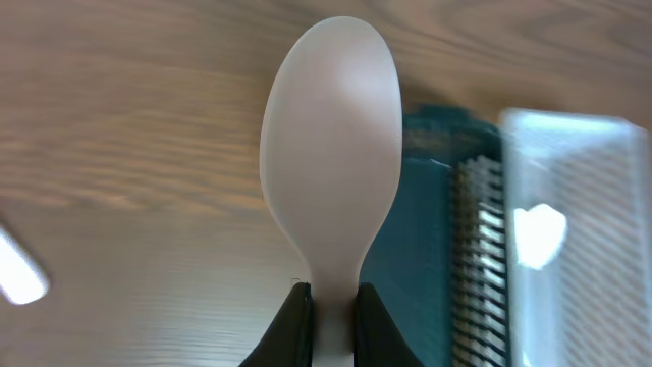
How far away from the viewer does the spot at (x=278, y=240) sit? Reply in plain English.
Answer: From the viewpoint of this photo, the spot at (x=278, y=240) is 31.8 centimetres away.
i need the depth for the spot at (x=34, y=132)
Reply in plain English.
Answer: The spot at (x=34, y=132) sits 29.3 centimetres from the camera.
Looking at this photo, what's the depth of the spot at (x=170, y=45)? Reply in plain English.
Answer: Seen from the camera, the spot at (x=170, y=45) lies at a depth of 32.5 centimetres.
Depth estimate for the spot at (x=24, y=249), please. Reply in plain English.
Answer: The estimated depth of the spot at (x=24, y=249) from the camera is 28.0 centimetres.
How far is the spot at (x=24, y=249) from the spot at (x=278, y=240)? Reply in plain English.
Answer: Measured point to point, the spot at (x=24, y=249) and the spot at (x=278, y=240) are 21.5 centimetres apart.
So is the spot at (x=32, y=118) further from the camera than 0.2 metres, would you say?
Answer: Yes
